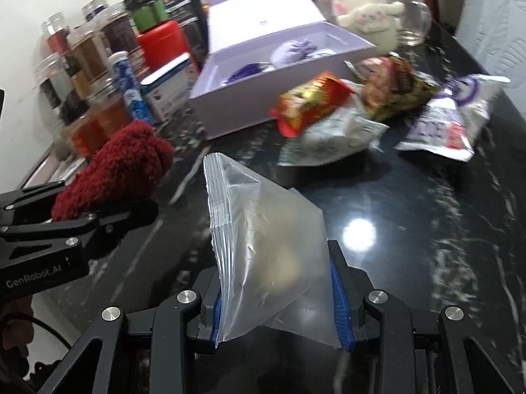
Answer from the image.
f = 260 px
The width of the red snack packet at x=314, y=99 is 3.2 cm.
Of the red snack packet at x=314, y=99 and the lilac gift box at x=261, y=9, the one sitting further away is the lilac gift box.
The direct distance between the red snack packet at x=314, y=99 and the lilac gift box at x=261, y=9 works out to 41.2 cm.
